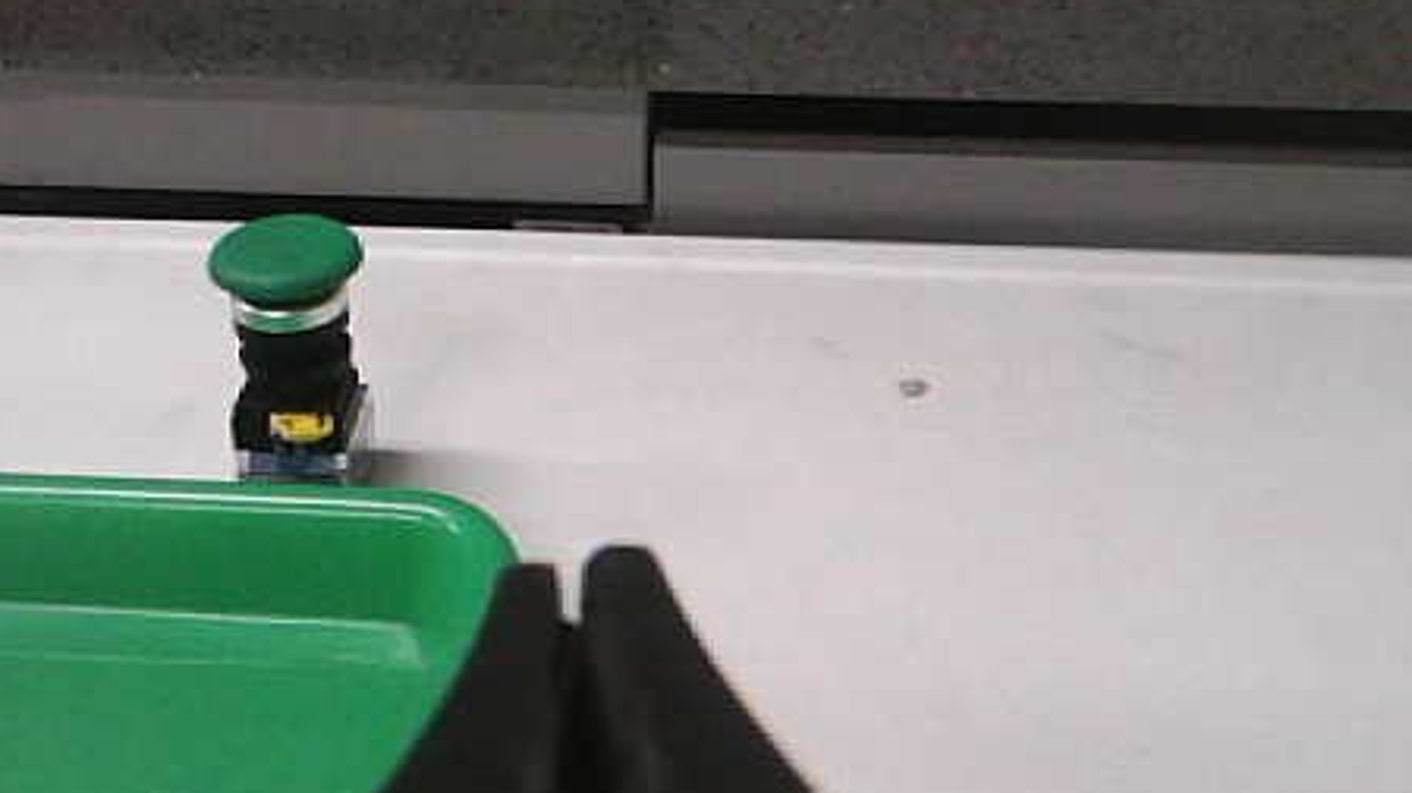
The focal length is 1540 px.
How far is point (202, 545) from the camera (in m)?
0.377
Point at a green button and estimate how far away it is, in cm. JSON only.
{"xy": [290, 256], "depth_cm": 38.5}
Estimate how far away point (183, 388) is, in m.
0.473
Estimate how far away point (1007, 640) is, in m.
0.369
